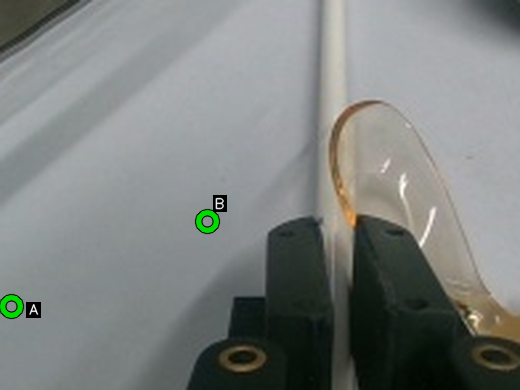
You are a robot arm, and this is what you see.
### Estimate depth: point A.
About 11.1 cm

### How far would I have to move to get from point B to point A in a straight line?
About 4.2 cm

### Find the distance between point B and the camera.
About 12.2 cm

